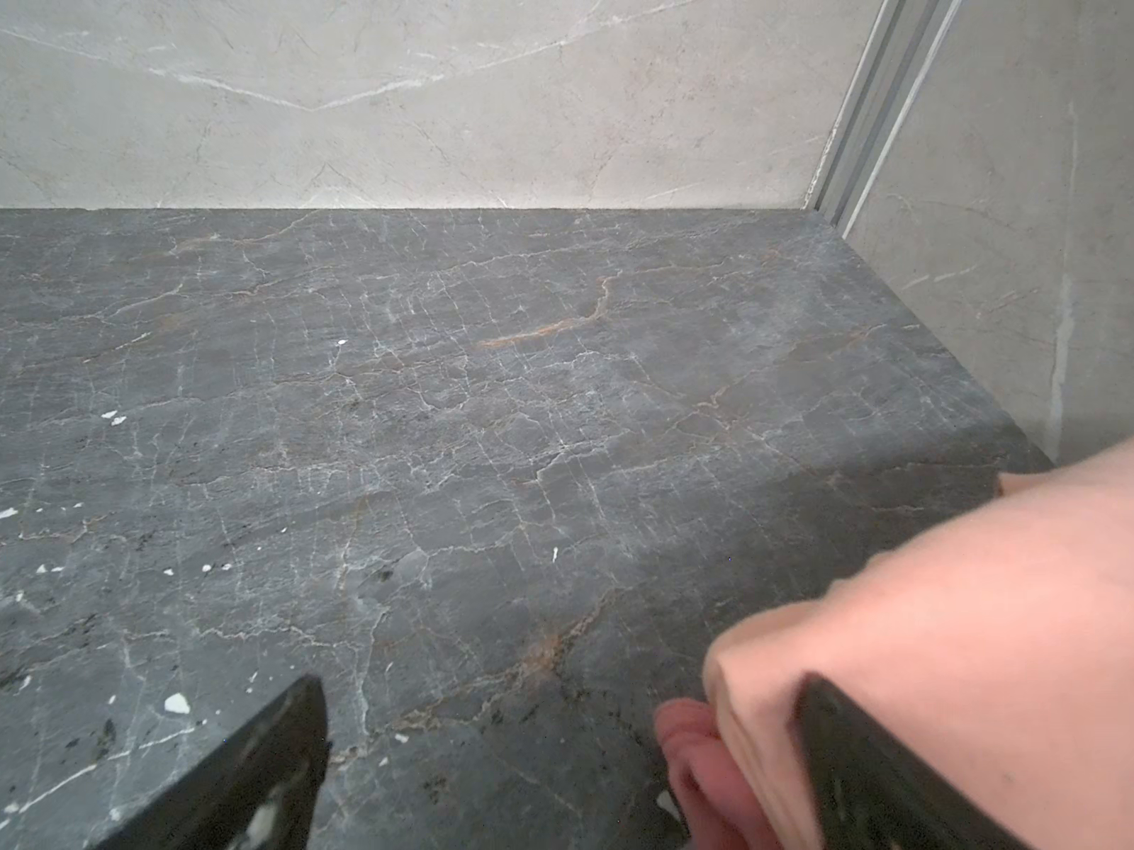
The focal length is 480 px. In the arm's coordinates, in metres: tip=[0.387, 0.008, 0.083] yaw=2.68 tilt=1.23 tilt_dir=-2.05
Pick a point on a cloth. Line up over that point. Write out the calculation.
Cloth: pixel (1057, 642)
Going straight down, the gripper lands at: (549, 778)
Offset right in the picture ≈ 0.094 m
Offset up in the picture ≈ 0.006 m
Picture right, in the arm's axes = (cos(yaw), sin(yaw)) = (cos(2.68), sin(2.68)) = (-0.895, 0.445)
Picture up, in the arm's axes = (-sin(yaw), cos(yaw)) = (-0.445, -0.895)
Move = offset right * picture right + offset up * picture up = 0.094 * (-0.895, 0.445) + 0.006 * (-0.445, -0.895) = (-0.087, 0.036) m
Target = tip + move = (0.387, 0.008) + (-0.087, 0.036) = (0.300, 0.044) m
Distance to move = sqrt((-0.087)^2 + 0.036^2) = 0.094 m
Lined up before the move (within 0.02 m)? 0.094 >= 0.02, so no
